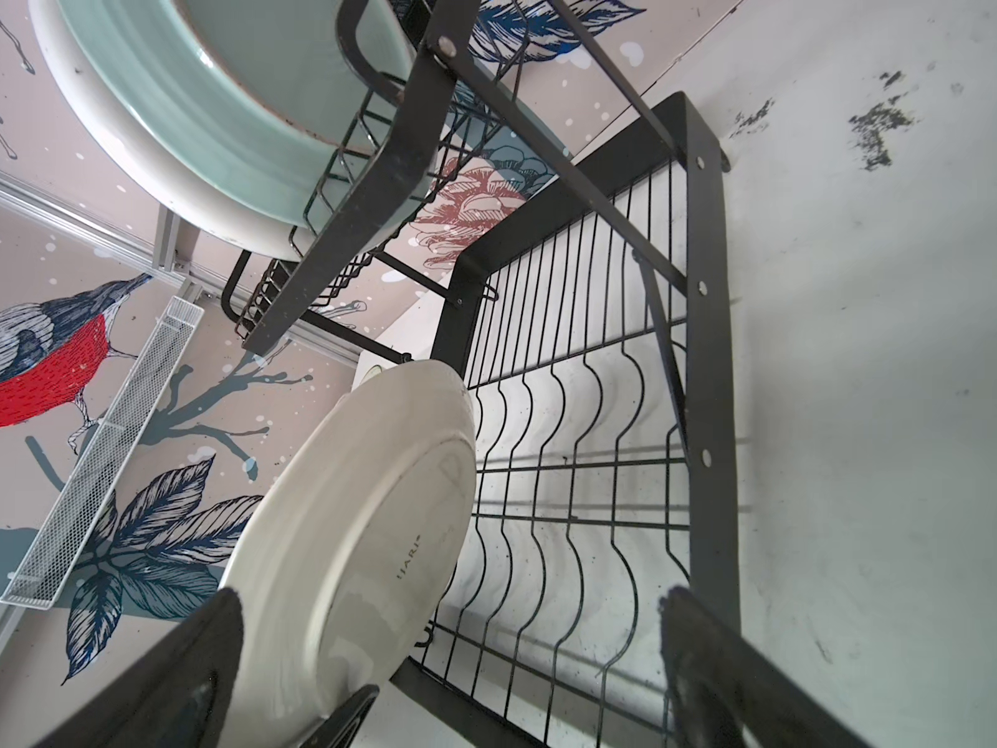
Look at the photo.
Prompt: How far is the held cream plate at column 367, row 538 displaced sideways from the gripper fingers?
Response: left 3.3 cm

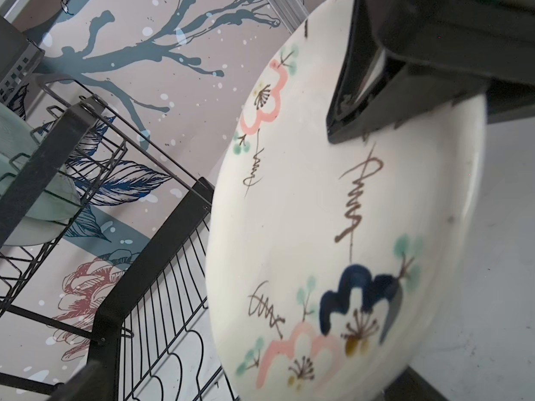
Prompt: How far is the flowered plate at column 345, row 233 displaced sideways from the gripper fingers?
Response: right 4.3 cm

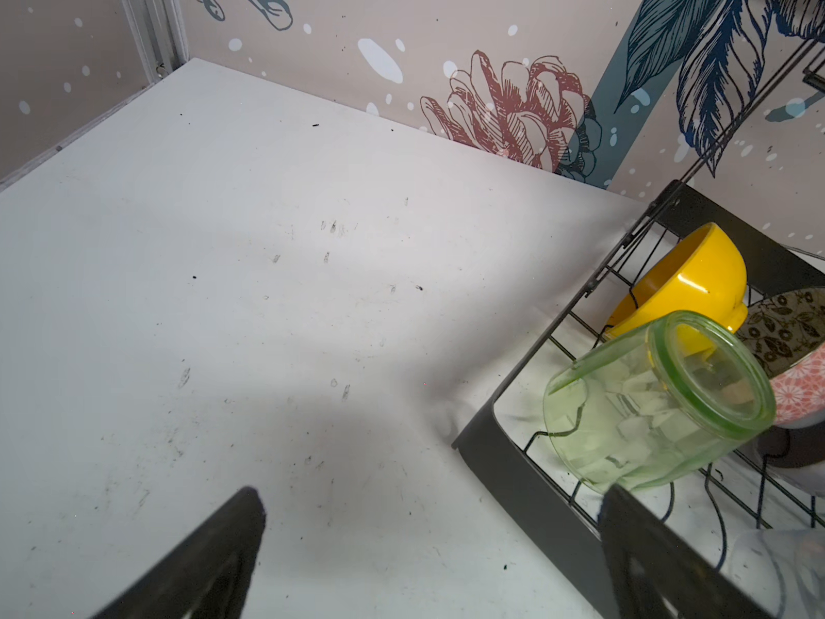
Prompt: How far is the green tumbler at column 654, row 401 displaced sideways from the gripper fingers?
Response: right 11.8 cm

